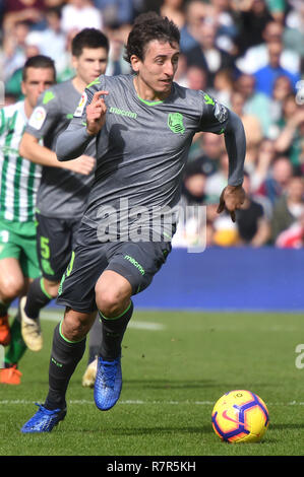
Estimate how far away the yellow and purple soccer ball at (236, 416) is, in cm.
522.7
